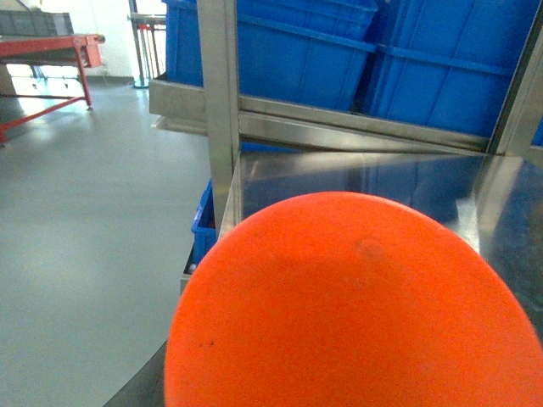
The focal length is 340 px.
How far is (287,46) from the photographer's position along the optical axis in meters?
0.757

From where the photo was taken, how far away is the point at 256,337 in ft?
0.218

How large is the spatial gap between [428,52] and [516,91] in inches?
7.59

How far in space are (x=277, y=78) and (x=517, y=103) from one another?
0.508 metres

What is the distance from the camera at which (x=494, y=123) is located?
783 mm

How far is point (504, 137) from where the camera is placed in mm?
729

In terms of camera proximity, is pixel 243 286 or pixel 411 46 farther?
pixel 411 46

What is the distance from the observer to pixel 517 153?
0.743 meters

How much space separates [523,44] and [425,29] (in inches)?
8.00

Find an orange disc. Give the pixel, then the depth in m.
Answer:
[352,306], 0.068 m

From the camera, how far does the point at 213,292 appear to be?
0.234 feet

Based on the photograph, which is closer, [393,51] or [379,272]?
[379,272]

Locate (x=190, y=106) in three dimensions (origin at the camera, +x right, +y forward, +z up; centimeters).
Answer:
(-18.4, 72.3, 22.3)

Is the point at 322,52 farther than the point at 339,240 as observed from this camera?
Yes

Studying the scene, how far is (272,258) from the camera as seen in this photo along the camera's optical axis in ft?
0.237

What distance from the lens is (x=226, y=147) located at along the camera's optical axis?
2.375 feet

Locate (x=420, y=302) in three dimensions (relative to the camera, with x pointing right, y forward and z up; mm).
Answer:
(28, 68, -18)

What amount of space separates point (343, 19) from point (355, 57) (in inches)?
3.25
